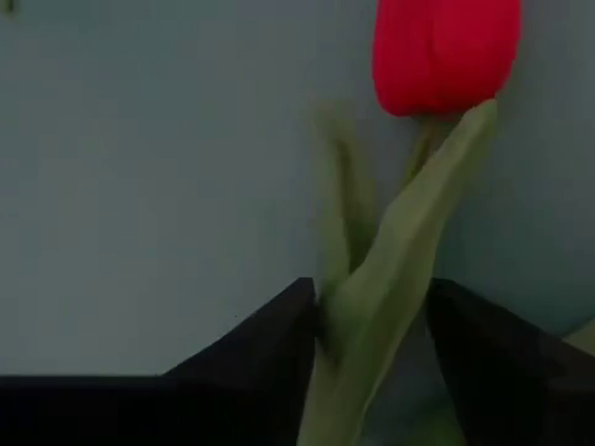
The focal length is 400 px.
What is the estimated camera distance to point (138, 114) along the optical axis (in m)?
0.141

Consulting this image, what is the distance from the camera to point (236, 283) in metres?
0.130

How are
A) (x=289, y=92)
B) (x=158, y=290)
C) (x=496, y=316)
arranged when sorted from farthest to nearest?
1. (x=158, y=290)
2. (x=289, y=92)
3. (x=496, y=316)

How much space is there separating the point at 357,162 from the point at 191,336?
3.21 inches

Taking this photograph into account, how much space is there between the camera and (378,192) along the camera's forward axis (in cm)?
10.3

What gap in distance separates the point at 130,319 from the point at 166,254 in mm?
30

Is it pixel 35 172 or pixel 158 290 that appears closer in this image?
pixel 158 290

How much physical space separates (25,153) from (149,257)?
0.070 meters

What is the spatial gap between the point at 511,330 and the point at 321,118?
72mm

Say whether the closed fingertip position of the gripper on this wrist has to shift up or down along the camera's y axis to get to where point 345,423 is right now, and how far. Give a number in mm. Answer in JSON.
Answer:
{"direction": "down", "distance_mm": 30}

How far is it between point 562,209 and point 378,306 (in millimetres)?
49

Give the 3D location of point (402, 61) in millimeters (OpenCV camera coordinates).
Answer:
(21, -33, 80)

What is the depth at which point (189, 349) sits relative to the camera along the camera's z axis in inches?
5.52

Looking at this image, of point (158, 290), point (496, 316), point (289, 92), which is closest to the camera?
point (496, 316)

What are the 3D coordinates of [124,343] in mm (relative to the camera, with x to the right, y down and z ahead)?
(-62, 44, 153)

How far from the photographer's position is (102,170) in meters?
0.150

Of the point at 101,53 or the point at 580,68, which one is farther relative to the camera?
the point at 101,53

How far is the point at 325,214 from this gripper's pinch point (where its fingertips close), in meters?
0.026

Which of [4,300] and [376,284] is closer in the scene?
[376,284]

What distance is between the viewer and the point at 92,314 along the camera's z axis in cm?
15.8

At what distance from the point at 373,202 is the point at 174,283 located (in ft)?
0.248

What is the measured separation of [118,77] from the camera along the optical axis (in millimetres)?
143

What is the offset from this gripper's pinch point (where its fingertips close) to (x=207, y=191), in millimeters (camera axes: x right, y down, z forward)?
(-50, -29, 24)

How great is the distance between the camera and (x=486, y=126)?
7.9 cm

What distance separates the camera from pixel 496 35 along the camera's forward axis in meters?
0.069

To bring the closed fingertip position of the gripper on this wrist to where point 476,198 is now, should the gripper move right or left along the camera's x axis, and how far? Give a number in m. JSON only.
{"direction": "right", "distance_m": 0.023}

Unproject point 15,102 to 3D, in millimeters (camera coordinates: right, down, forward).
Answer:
(-107, -46, 166)
